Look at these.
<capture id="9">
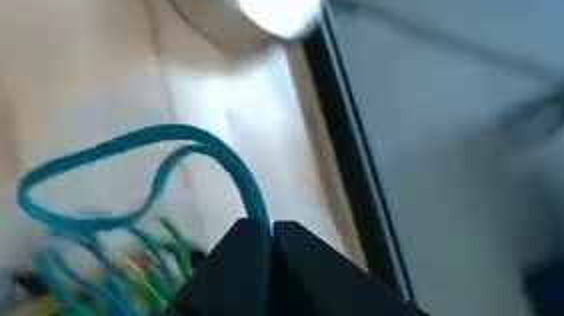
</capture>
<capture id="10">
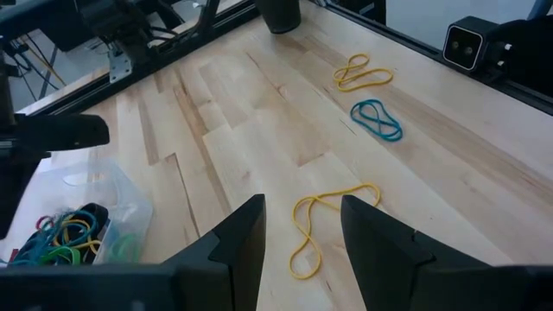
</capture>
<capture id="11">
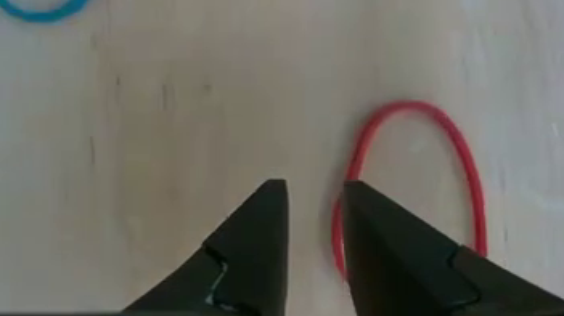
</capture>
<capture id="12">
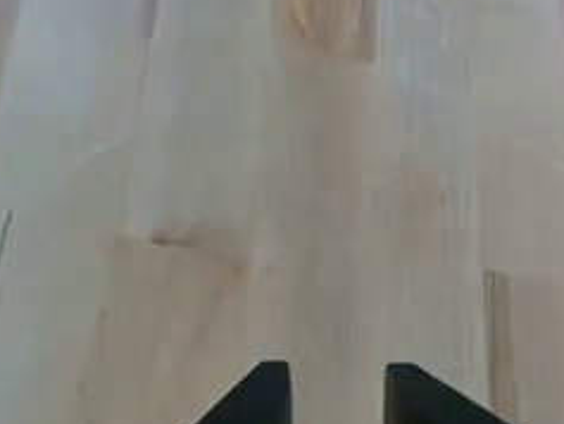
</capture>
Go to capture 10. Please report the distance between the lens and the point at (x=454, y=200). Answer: Roughly 0.25 m.
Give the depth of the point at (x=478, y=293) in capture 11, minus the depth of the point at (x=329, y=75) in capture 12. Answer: -0.24 m.
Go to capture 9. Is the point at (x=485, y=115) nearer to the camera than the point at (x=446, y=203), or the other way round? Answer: The point at (x=446, y=203).
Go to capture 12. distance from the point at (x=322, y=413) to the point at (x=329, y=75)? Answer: Roughly 0.13 m.
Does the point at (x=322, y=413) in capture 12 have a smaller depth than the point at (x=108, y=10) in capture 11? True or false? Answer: False.
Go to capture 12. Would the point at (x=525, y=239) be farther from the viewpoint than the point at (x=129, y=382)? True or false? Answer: True.
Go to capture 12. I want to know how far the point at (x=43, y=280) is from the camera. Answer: Roughly 0.23 m.
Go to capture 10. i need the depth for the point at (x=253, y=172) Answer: Roughly 0.34 m.
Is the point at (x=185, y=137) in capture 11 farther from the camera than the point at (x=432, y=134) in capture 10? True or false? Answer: False.
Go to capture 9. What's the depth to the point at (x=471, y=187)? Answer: Roughly 2.61 m.
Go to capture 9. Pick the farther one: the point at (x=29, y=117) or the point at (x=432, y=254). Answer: The point at (x=432, y=254).
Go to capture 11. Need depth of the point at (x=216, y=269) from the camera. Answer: Roughly 0.07 m.
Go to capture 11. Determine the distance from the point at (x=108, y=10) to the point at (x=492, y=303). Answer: Roughly 0.10 m.
